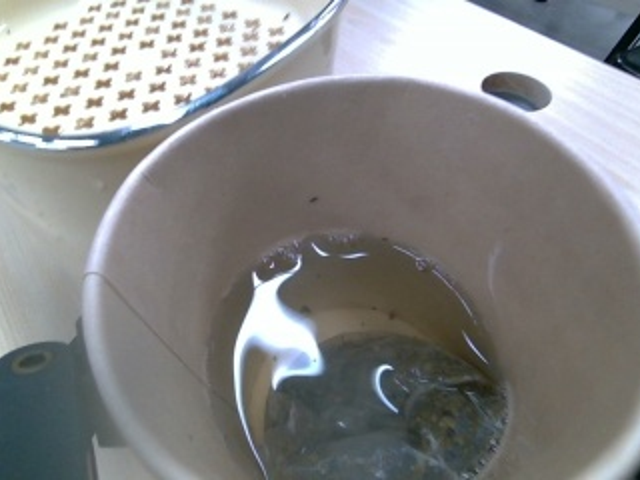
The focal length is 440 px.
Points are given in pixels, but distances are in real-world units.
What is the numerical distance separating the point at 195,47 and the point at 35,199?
0.088 m

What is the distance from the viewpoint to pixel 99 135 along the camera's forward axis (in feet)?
0.323

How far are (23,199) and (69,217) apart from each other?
19 mm

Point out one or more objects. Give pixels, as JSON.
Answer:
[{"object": "used tea bag", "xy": [391, 421]}, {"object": "paper cup", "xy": [391, 291]}]

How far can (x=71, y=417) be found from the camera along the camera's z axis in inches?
2.09

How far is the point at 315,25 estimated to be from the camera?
135mm

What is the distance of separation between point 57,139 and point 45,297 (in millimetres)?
153

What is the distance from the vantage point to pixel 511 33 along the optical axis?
0.379 metres

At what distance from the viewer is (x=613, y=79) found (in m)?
0.341

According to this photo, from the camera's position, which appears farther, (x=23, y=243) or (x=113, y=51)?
(x=23, y=243)

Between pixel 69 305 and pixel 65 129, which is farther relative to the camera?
pixel 69 305

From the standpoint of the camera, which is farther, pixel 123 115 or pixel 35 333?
pixel 35 333

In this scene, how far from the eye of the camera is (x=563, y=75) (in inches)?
13.49

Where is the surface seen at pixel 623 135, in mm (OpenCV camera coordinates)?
(203, -71, 302)

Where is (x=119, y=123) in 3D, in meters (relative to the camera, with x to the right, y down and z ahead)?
(-0.067, -0.039, 0.140)

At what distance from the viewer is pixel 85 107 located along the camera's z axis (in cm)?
14.6

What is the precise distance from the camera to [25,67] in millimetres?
161

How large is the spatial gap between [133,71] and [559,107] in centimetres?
29.1
